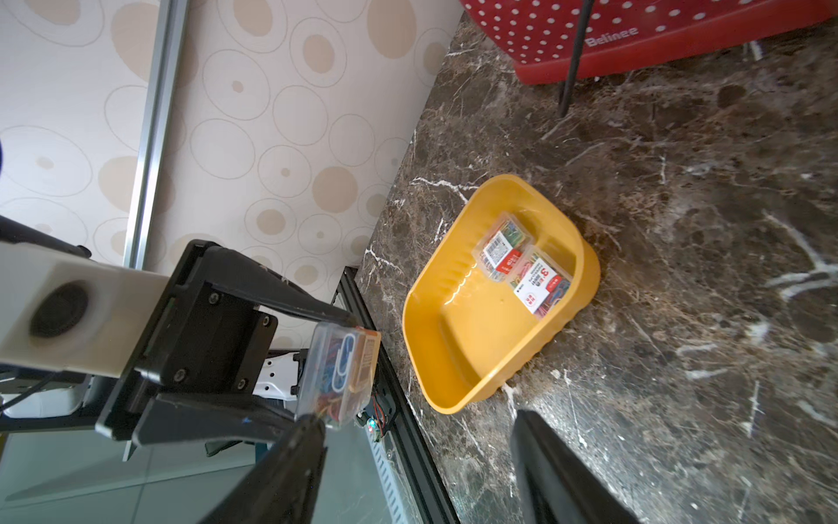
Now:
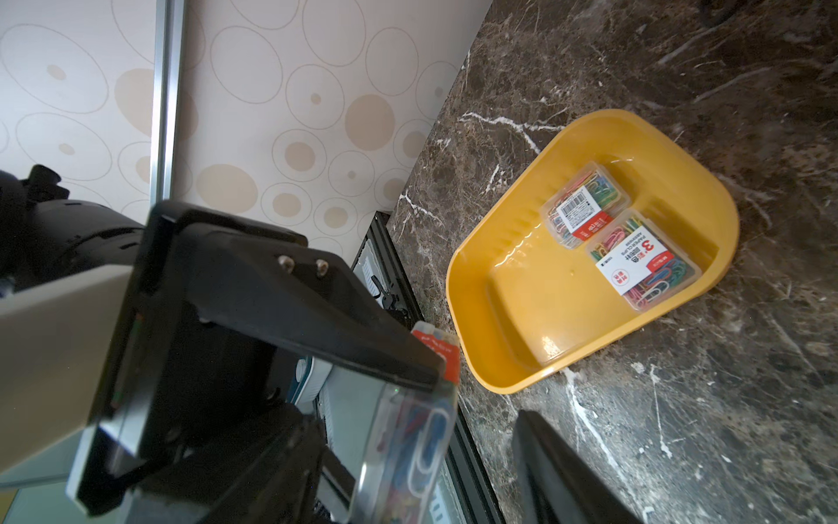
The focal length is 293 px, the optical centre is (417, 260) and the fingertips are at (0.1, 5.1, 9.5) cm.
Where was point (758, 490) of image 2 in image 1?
[643, 458]
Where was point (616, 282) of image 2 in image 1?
[528, 304]
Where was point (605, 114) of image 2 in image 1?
[501, 177]
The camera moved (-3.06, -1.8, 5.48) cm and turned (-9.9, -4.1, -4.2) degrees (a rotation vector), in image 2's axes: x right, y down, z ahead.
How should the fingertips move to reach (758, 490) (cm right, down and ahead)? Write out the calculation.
Same point in image 1: (643, 458)
Lens distortion: small
Without the rotation = (643, 458) rotated by (9.9, 4.1, 4.2) degrees = (640, 415)
Shift in x = 640 - 758 = -118 px
Pixels from centre = 640 - 417 = 223 px
Depth = (focal length * move right - pixels from centre * move ahead) / shift = (293 * (-3.06) - 223 * 5.48) / (-118) = (-896.58 - 1222.04) / (-118) = -2118.62 / (-118) = 18.0 cm
Right of the camera ~ 21.0 cm
Down from the camera ~ 13.2 cm
From the fingertips = (right, down, depth) - fingertips = (21.0, 13.2, 18.0) - (0.1, 5.1, 9.5) = (20.9, 8.1, 8.5) cm
Between the fingers? no
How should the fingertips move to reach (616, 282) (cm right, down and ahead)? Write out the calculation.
Same point in image 1: (528, 304)
Lens distortion: small
Without the rotation = (528, 304) rotated by (9.9, 4.1, 4.2) degrees = (549, 263)
Shift in x = 549 - 616 = -67 px
Pixels from centre = 549 - 417 = 132 px
Depth = (focal length * move right - pixels from centre * move ahead) / shift = (293 * (-3.06) - 132 * 5.48) / (-67) = (-896.58 - 723.36) / (-67) = -1619.94 / (-67) = 24.2 cm
Right of the camera = (x - centre x) * depth / focal length = (616 - 417) * 24.2 / 293 = 16.4 cm
Down from the camera = (y - centre y) * depth / focal length = (282 - 260) * 24.2 / 293 = 1.8 cm
From the fingertips = (right, down, depth) - fingertips = (16.4, 1.8, 24.2) - (0.1, 5.1, 9.5) = (16.3, -3.3, 14.7) cm
Between the fingers? no
